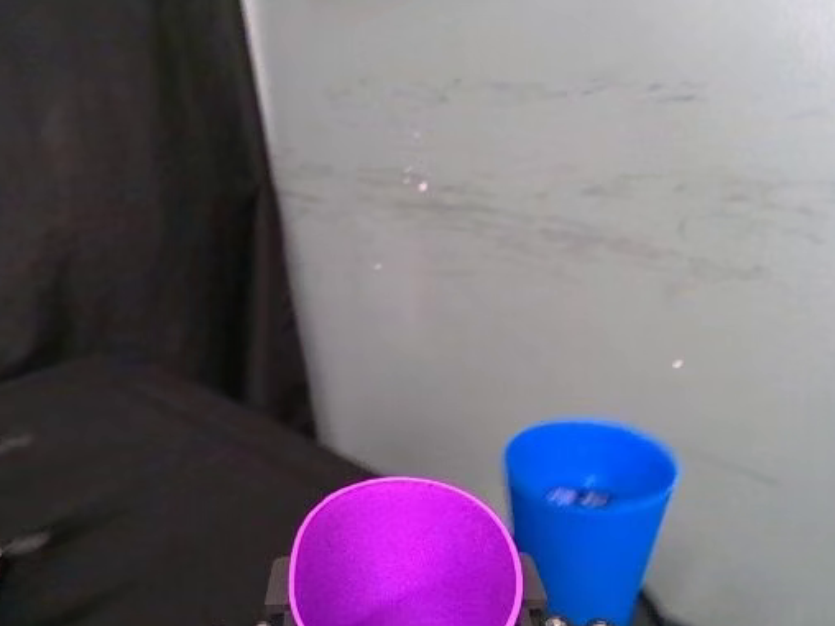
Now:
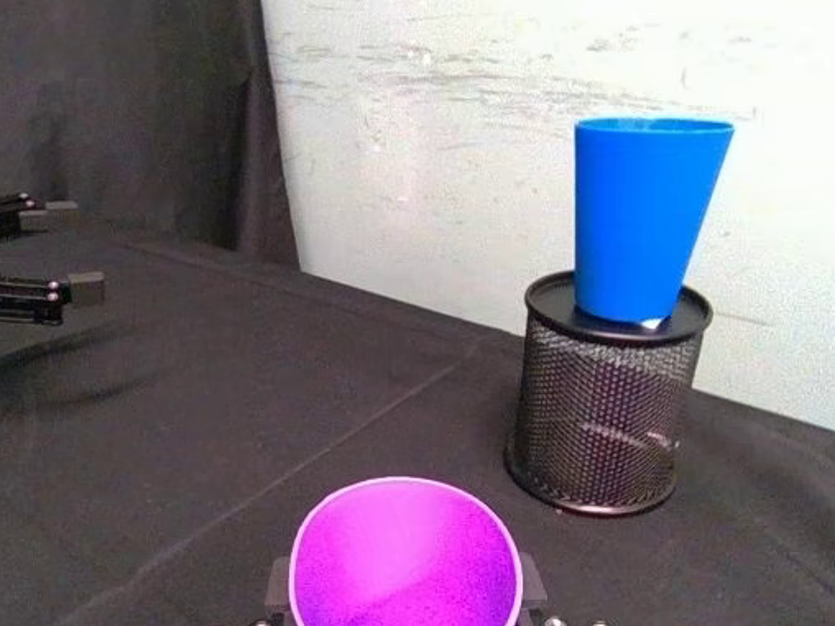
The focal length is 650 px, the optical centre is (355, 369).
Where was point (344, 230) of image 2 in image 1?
[351, 341]
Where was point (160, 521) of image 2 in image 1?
out of view
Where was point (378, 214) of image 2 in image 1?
[383, 329]
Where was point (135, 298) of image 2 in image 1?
[119, 466]
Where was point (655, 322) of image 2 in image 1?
out of view
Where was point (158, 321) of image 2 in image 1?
[136, 503]
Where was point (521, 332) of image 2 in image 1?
hidden
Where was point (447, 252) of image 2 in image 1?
[452, 373]
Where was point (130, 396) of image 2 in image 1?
[90, 622]
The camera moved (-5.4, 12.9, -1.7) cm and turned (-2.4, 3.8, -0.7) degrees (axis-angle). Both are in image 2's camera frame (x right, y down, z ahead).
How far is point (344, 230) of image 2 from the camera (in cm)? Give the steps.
Match in image 1: (351, 341)
Lens distortion: small
Without the rotation = (351, 341) rotated by (2.4, -3.8, 0.7) degrees = (308, 313)
Parallax in y = 313 - 230 = 83 px
Pixels from centre = 313 - 369 = -56 px
Depth = (focal length * move down - pixels from centre * move ahead) / parallax = (650 * 12.9 - (-56) * (-1.7)) / 83 = (8385 - 95.2) / 83 = 8289.8 / 83 = 99.9 cm
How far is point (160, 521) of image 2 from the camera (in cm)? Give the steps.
Match in image 1: out of view, so can't triangulate
Depth ~ 32.1 cm
